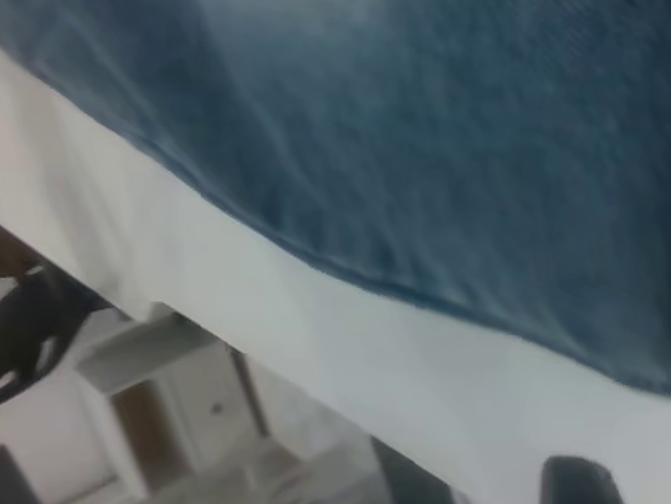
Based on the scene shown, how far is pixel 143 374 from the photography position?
346.8 cm

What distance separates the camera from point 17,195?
0.637 meters

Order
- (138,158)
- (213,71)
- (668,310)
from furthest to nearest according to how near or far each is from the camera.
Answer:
1. (138,158)
2. (213,71)
3. (668,310)

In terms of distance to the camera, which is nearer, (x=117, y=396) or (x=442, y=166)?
(x=442, y=166)

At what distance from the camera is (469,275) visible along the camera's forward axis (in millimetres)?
186

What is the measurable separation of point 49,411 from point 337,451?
7.906 feet

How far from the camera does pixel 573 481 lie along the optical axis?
114 millimetres

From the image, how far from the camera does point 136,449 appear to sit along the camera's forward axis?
11.446 ft

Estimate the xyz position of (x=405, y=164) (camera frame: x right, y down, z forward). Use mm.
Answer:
(14, -17, 195)

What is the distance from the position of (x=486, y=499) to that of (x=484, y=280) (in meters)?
0.088

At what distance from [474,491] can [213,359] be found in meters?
3.334

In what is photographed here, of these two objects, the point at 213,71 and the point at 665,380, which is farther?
the point at 213,71

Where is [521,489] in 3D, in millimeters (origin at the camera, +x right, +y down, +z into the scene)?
(43, 55, 232)

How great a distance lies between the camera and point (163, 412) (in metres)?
3.514

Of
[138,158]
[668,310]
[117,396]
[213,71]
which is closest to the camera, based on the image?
[668,310]

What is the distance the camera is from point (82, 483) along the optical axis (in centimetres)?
365.6

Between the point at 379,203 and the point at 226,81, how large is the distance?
0.069m

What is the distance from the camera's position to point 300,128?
231mm

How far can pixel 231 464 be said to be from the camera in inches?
65.74

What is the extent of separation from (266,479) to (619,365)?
1.422m

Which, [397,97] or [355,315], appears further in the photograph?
[355,315]

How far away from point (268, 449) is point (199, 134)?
4.685 ft

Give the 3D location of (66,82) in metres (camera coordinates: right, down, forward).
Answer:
(-0.096, -0.060, 0.373)
